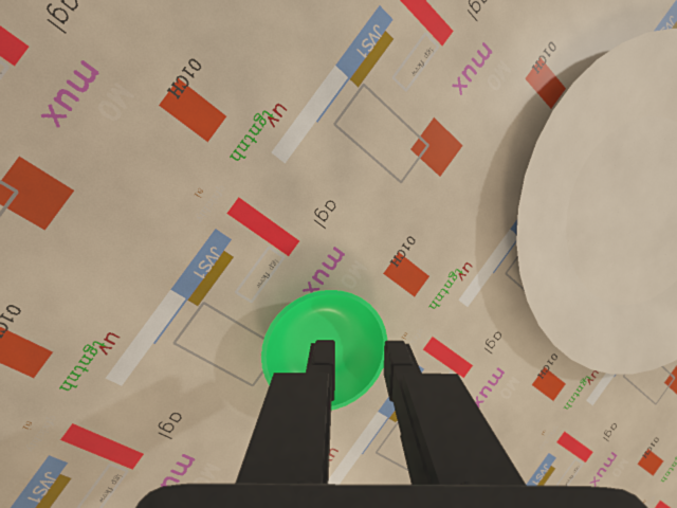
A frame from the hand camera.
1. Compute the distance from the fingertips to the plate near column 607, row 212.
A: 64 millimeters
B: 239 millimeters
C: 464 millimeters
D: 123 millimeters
B
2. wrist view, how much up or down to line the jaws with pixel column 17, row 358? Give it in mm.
Down: 12 millimeters.
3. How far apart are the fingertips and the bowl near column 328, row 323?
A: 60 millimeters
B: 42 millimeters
A
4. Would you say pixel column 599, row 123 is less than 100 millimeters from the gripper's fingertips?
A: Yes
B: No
B
